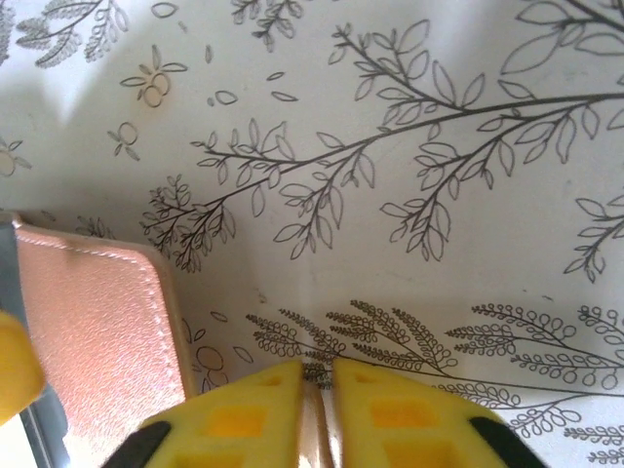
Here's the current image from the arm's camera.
Query: Along the gripper's axis, how far is the card holder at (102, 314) ahead of the jaws? Use a full sentence.
Result: Counting only the direction the gripper points, the card holder is ahead of the jaw tips by 0.3 inches.
Query: In this picture, the card holder is left of the gripper or right? Use a full sentence.
Result: Aligning the TCP with the card holder requires a shift to the left.
Query: The card holder relative to the end effector axis, up/down, as seen from the wrist camera? Use a full sentence.
Result: In the gripper's frame, the card holder sits relative to its pointing line, up or down, at 0.5 inches up.
